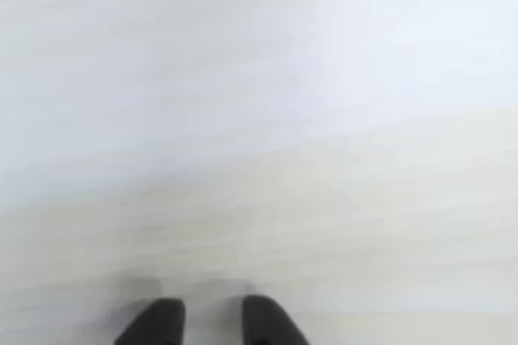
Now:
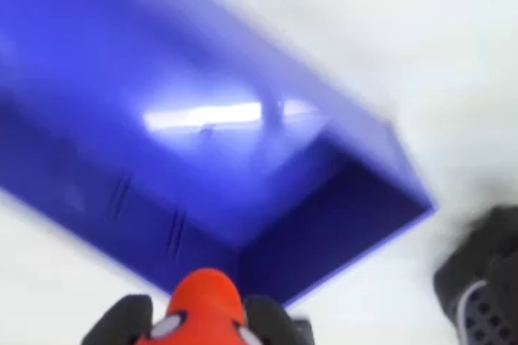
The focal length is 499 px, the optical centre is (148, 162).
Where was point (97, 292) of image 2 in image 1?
out of view
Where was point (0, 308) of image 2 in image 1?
out of view
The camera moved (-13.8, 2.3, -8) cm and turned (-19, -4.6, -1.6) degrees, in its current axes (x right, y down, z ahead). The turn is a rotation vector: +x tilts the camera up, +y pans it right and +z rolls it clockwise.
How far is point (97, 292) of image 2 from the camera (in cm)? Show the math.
Match in image 1: out of view, so can't triangulate
Depth ≈ 33.3 cm
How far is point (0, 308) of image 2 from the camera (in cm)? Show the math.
Match in image 1: out of view, so can't triangulate
Depth ≈ 35.6 cm
